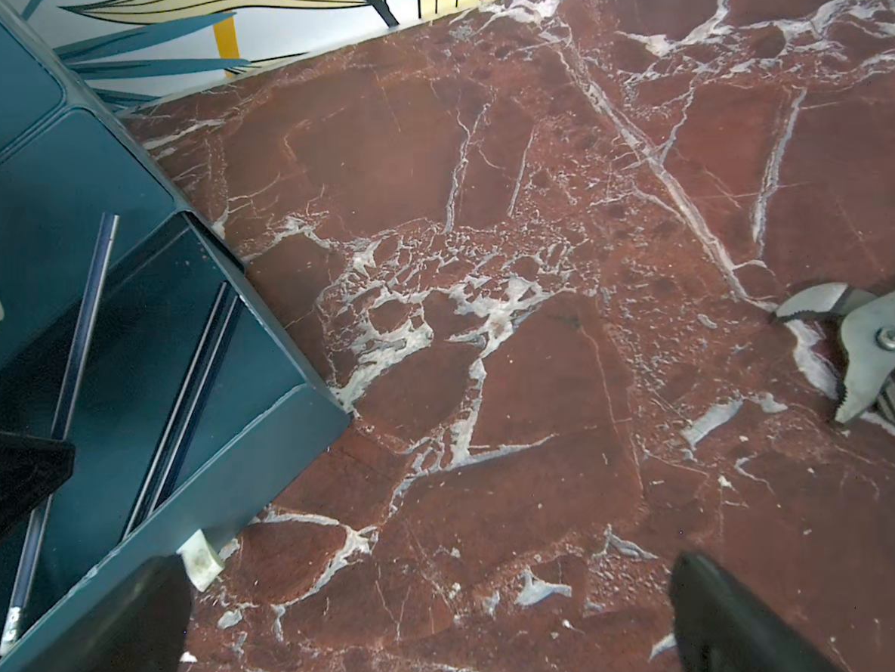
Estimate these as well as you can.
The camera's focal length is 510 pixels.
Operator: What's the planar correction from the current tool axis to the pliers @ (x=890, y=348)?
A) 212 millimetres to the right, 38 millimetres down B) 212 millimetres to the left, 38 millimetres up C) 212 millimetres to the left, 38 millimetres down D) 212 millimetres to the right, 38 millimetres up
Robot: A
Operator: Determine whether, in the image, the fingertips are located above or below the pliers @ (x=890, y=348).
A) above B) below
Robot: B
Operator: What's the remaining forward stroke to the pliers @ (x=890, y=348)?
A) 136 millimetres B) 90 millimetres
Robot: A
